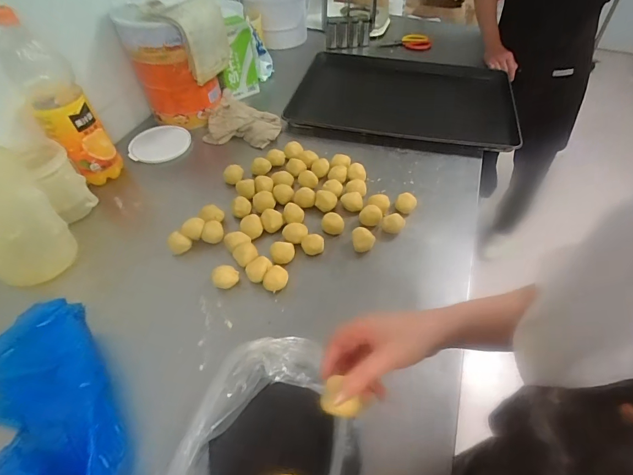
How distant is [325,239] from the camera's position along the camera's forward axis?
716 millimetres

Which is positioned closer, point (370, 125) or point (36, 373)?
point (36, 373)

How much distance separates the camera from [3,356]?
56.3cm

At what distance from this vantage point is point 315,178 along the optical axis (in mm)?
824

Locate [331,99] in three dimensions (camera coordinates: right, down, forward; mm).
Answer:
(62, -526, 1422)

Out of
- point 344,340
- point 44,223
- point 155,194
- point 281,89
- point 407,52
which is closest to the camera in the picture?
point 344,340

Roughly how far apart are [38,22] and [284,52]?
0.66m

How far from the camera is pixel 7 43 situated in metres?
0.67

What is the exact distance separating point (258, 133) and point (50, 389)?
1.974ft

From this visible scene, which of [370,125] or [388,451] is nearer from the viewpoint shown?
[388,451]

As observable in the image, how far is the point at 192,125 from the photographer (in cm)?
98.6

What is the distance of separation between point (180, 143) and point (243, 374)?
0.61 meters

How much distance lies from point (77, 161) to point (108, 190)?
9.3cm

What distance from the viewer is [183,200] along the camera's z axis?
982 mm

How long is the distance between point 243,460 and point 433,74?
1207 mm

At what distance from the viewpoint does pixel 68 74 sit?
74.6cm

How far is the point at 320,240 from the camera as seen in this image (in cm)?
71.4

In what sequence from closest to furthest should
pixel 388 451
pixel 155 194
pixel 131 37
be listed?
pixel 388 451 → pixel 131 37 → pixel 155 194

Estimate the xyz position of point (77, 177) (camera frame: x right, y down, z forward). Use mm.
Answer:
(-436, -114, 762)

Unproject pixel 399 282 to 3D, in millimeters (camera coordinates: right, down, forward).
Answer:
(153, 80, 688)

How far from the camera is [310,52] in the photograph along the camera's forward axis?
4.142ft

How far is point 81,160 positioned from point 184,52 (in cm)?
30.1

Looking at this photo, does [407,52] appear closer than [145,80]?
No
